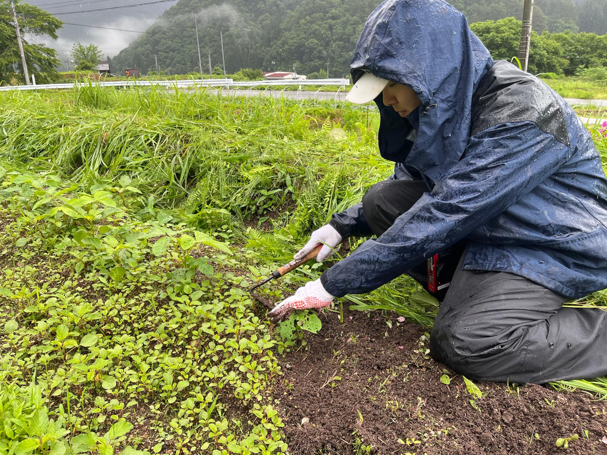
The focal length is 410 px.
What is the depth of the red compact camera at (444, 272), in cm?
182.8
